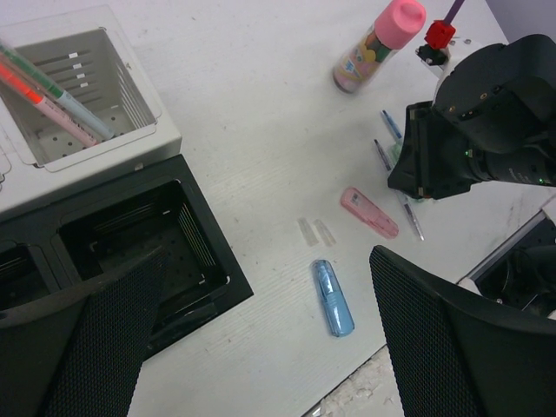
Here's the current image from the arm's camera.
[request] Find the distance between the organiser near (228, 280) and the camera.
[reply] 22.2 cm
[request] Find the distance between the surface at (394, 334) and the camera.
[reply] 11.5 cm
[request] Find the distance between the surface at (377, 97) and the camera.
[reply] 46.6 cm
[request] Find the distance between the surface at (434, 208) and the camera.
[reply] 46.2 cm
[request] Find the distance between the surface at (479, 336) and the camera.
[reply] 6.9 cm
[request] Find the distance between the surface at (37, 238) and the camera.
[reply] 18.8 cm
